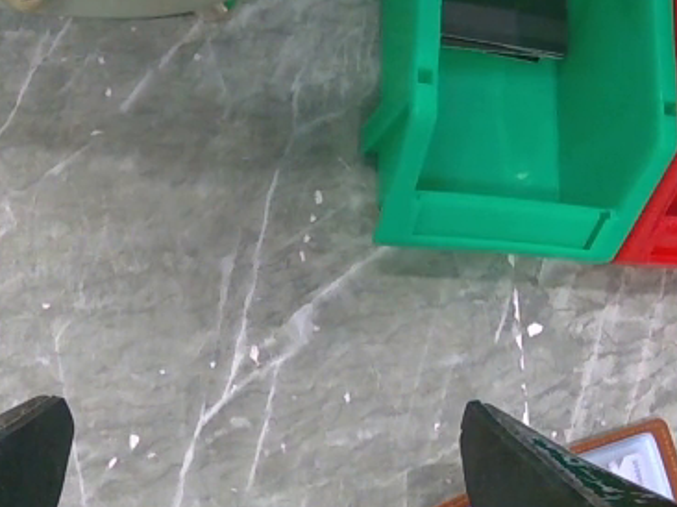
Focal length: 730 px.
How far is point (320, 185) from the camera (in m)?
0.356
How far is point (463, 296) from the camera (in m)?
0.364
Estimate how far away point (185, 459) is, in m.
0.327
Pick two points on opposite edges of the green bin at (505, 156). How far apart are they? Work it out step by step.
Actual span ≈ 12.6 cm
Opposite edges: (383, 71), (676, 71)
Apparent span = 676 - 383 = 293 px
